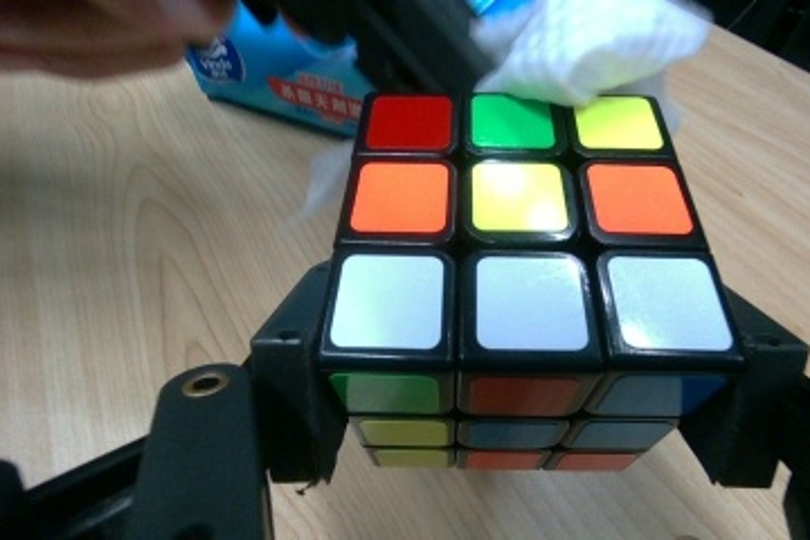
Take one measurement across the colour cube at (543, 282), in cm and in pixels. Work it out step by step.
Actual size ≈ 5.0 cm
Edge pixels: (329, 282), (721, 282)
Size in the image = 721 − 329 = 392 px
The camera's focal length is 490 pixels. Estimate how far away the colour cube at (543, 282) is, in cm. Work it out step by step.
Depth = focal length × actual size / size in the image = 490 × 5.0 / 392 = 6.2 cm
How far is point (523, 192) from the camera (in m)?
0.070
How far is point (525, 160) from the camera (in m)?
0.074
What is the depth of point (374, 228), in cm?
6.6
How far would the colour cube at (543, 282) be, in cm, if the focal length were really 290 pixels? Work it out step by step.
Depth = focal length × actual size / size in the image = 290 × 5.0 / 392 = 3.7 cm
